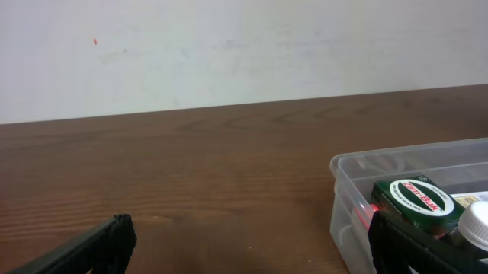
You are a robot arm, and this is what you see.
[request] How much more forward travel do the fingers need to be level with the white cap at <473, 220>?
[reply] 51 millimetres.
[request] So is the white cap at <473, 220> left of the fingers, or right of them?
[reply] Right.
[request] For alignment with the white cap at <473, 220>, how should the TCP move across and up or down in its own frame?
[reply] Right: 152 millimetres; down: 49 millimetres.
